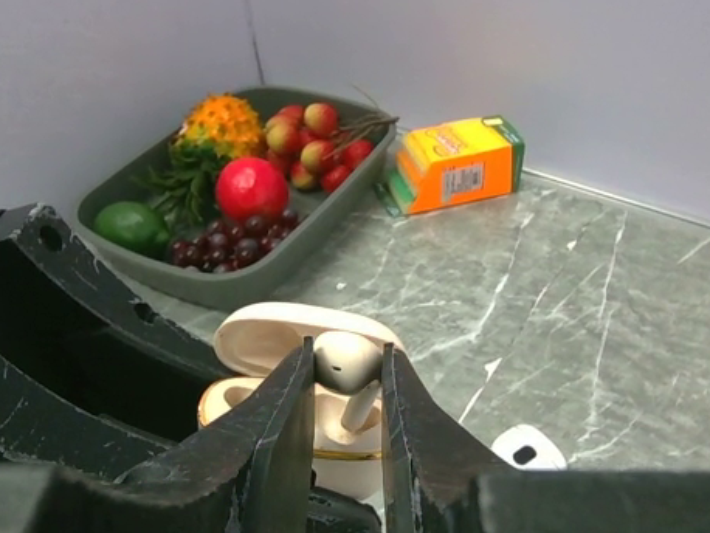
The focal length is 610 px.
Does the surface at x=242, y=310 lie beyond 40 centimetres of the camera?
No
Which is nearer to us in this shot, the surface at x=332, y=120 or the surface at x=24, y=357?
The surface at x=24, y=357
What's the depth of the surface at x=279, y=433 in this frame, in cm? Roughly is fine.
9 centimetres
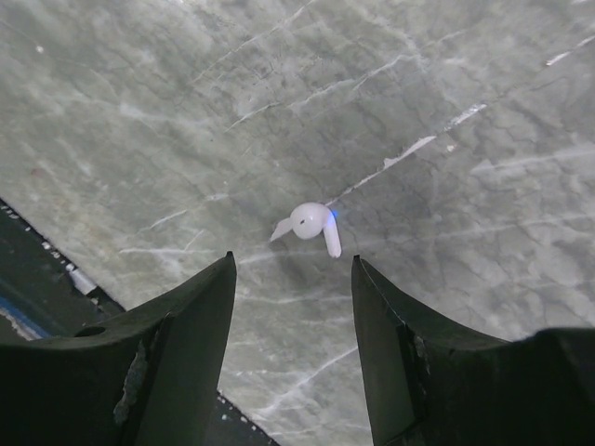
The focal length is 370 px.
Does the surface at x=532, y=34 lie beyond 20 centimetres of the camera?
No
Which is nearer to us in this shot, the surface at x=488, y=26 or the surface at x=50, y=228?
The surface at x=488, y=26
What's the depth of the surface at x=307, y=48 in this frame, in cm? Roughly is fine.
14 centimetres
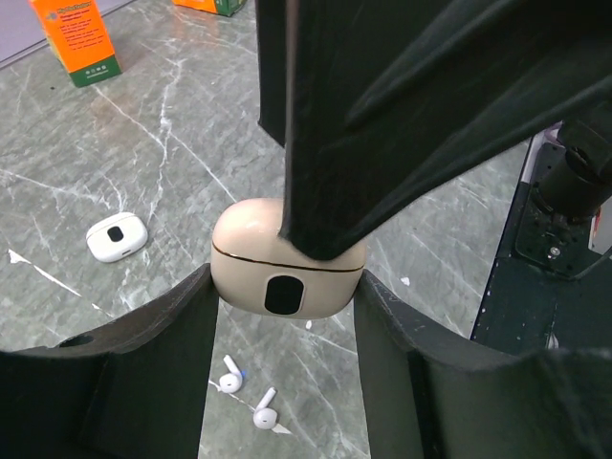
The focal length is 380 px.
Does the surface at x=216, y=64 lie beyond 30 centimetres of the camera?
Yes
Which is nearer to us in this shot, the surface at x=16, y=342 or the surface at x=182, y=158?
The surface at x=16, y=342
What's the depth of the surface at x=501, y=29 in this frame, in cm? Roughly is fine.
7 centimetres
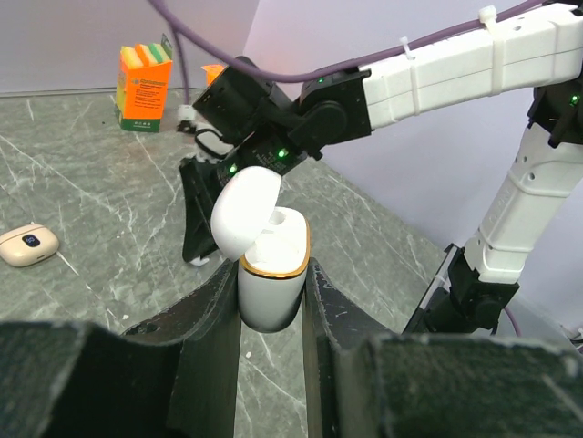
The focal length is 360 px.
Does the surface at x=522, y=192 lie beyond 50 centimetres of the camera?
No
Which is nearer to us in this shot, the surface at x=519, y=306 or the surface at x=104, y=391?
The surface at x=104, y=391
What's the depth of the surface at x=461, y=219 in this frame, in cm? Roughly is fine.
77 centimetres
